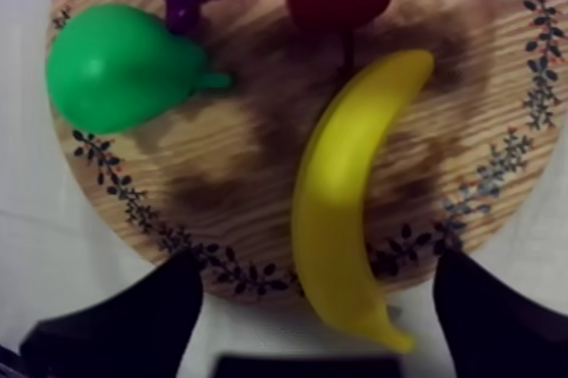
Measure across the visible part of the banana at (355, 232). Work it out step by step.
Real size ≈ 12.3 cm
Endpoints: (348, 333), (368, 67)
Apparent size = √((368 − 348)² + (333 − 67)²) = 267 px
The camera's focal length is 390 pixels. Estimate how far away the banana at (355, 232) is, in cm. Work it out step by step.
Distance from the camera = focal length × real size ÷ apparent size = 390 × 12.3 ÷ 267 = 18.0 cm
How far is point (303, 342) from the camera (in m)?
0.220
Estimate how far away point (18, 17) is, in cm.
18.6
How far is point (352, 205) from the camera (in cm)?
16.3
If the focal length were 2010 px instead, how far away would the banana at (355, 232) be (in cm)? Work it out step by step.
Distance from the camera = focal length × real size ÷ apparent size = 2010 × 12.3 ÷ 267 = 92.6 cm
